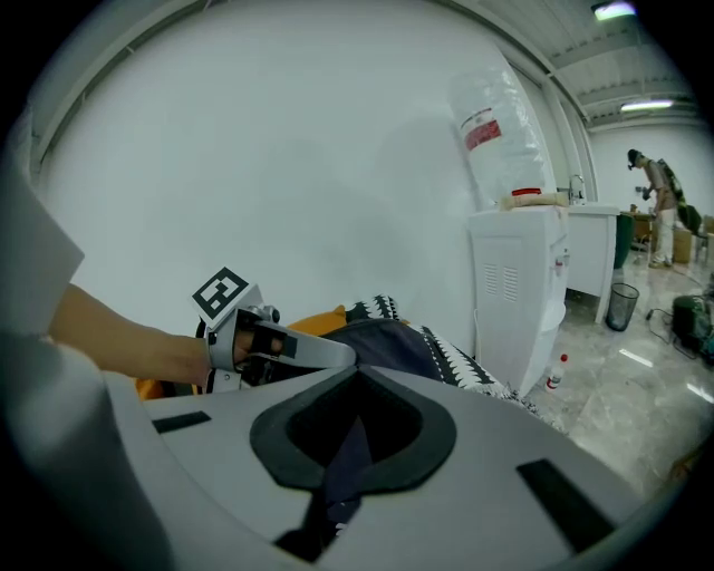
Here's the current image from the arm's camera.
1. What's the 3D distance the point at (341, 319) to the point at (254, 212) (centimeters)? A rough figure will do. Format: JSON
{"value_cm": 42}
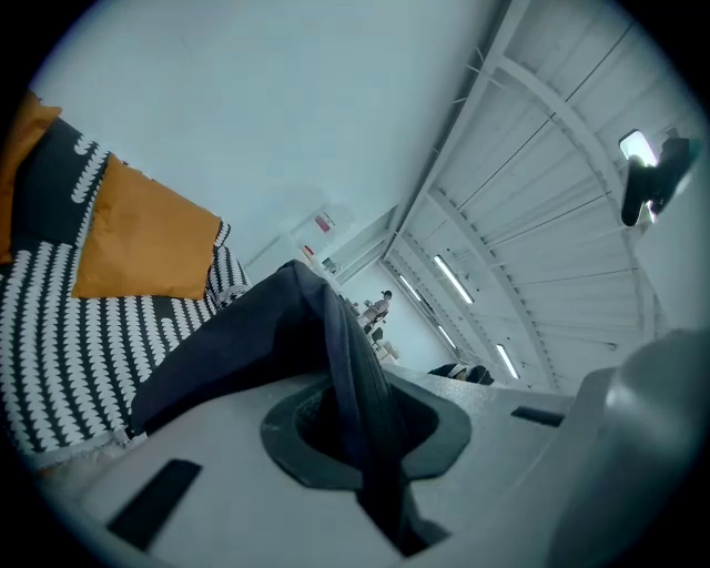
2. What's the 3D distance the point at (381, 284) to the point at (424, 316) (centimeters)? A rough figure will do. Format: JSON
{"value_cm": 189}
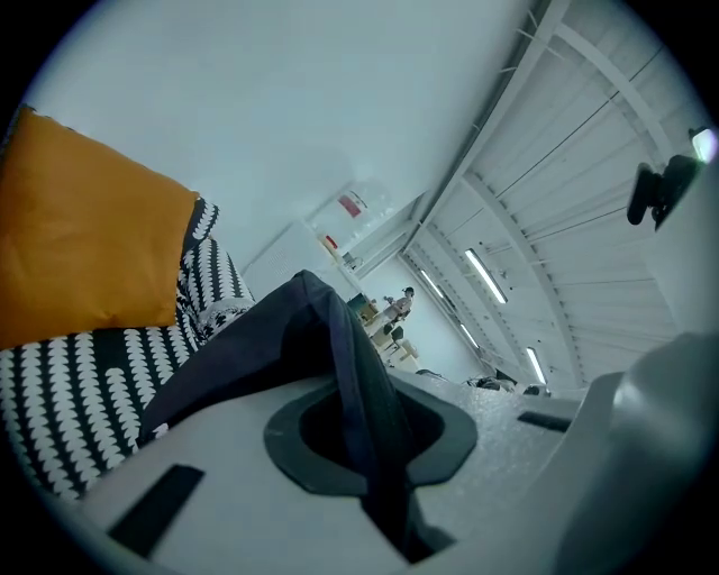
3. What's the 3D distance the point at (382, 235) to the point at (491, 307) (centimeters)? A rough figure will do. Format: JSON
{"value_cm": 323}
